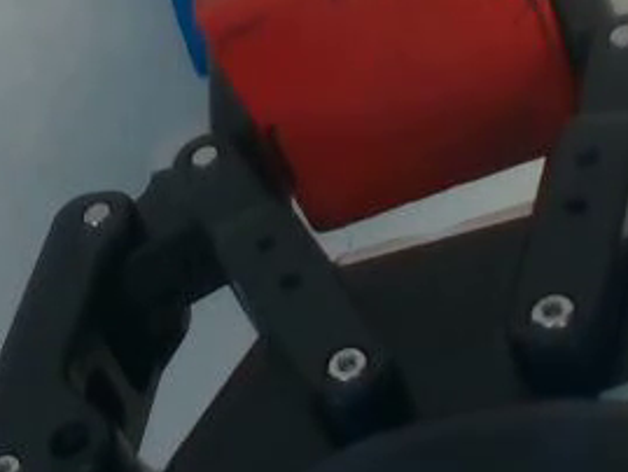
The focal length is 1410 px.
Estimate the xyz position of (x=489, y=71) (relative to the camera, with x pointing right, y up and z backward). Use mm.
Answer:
(24, 23, -196)

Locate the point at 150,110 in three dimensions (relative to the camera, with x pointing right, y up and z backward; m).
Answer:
(-0.040, 0.031, -0.345)

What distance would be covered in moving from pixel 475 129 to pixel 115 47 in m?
0.15

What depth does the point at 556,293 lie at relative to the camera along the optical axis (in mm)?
139

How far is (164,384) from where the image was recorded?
40.8 cm

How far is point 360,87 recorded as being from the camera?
7.79 inches

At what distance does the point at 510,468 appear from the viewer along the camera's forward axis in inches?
4.64

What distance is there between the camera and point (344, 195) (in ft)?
0.69

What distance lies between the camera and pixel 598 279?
0.14 metres

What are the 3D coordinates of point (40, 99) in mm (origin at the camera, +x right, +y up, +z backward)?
(-66, 33, -340)

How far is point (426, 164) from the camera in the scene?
0.678ft

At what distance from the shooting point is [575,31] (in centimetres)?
19.3

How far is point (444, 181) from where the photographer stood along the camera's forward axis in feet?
0.69
